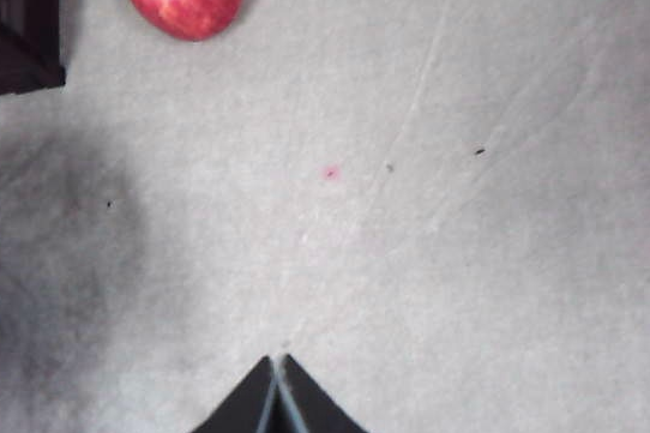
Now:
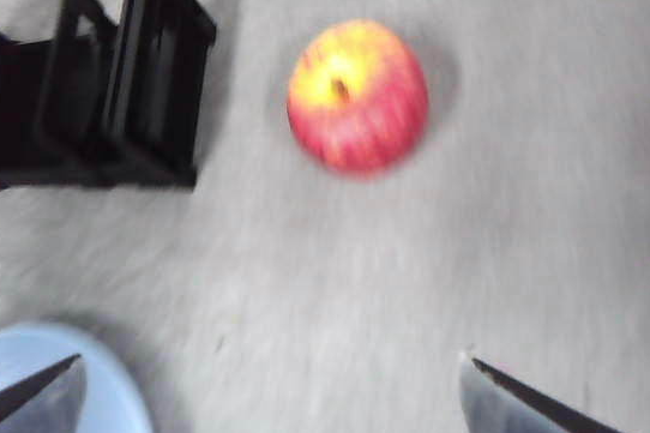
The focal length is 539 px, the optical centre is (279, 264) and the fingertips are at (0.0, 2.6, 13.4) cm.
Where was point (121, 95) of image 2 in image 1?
out of view
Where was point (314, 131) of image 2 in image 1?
out of view
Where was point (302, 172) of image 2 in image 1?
[156, 50]
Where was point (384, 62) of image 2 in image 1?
out of view
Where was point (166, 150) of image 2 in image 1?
[31, 47]
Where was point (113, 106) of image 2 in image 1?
out of view
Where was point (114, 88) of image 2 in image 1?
out of view
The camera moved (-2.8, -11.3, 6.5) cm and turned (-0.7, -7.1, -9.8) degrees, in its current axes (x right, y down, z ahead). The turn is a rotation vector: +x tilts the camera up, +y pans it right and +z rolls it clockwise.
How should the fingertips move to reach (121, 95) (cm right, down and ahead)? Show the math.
Match in image 1: out of view, so can't triangulate
Depth by eye ≈ 29.6 cm
Right of the camera = (x − centre x) × depth ÷ focal length = (121 − 279) × 29.6 ÷ 539 = -8.7 cm
Down from the camera = (y − centre y) × depth ÷ focal length = (95 − 264) × 29.6 ÷ 539 = -9.3 cm
From the fingertips = (right, down, depth) − fingertips = (-8.7, -9.3, 29.6) − (0.0, 2.6, 13.4) = (-8.7, -11.9, 16.2) cm
Between the fingers? no
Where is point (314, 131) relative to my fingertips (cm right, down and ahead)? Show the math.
Match in image 1: out of view, so can't triangulate
Depth by eye ≈ 27.8 cm
Right of the camera = (x − centre x) × depth ÷ focal length = (314 − 279) × 27.8 ÷ 539 = 1.8 cm
Down from the camera = (y − centre y) × depth ÷ focal length = (131 − 264) × 27.8 ÷ 539 = -6.9 cm
From the fingertips = (right, down, depth) − fingertips = (1.8, -6.9, 27.8) − (0.0, 2.6, 13.4) = (1.8, -9.5, 14.4) cm
Between the fingers? no
